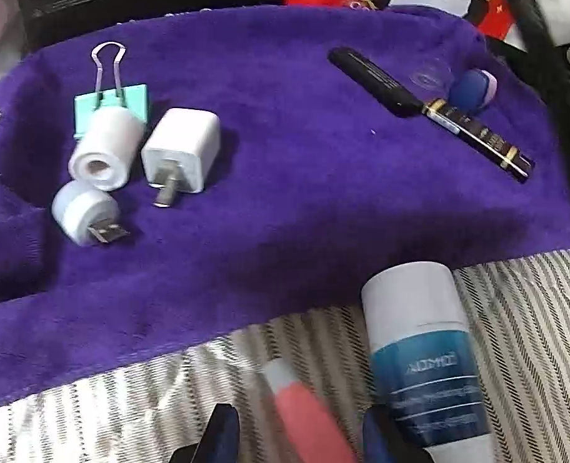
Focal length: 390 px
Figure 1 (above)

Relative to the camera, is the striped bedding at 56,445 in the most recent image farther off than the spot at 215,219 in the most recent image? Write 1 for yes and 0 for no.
0
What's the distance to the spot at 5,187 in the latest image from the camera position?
0.133 m
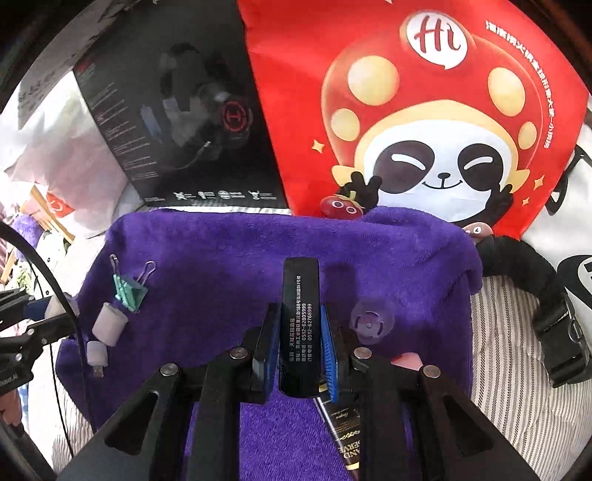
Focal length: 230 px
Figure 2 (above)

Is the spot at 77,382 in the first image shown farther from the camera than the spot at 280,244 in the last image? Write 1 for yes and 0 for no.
0
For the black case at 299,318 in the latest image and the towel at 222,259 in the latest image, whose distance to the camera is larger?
the towel
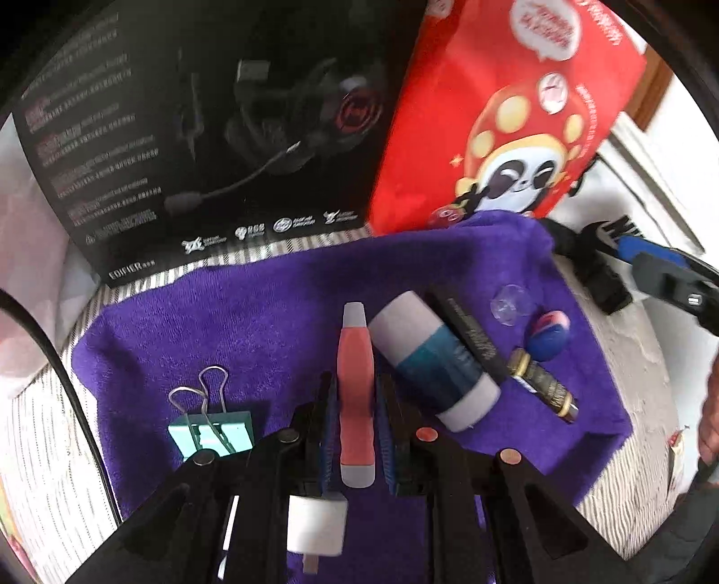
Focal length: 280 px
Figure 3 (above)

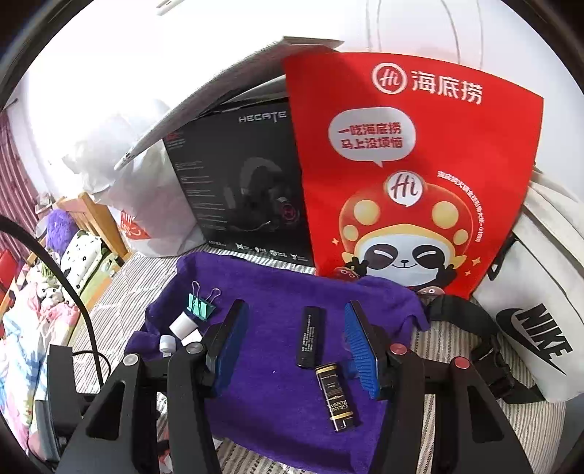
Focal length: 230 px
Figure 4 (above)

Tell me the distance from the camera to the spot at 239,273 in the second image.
0.174 m
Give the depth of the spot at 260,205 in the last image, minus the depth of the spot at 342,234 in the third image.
0.082 m
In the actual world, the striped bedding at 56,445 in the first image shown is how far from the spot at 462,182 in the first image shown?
0.231 m
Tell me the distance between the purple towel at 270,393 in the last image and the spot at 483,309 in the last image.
0.278 m
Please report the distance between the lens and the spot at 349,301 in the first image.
0.147 m
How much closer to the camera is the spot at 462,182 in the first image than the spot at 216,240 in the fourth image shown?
0.182 m
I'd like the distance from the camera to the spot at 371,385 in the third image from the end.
0.061 m
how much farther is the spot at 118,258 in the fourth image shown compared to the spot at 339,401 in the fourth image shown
0.394 m
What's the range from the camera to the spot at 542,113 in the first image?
0.218 m
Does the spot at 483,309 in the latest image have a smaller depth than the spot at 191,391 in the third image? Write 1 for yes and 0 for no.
0
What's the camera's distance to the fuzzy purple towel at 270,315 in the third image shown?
0.150 m
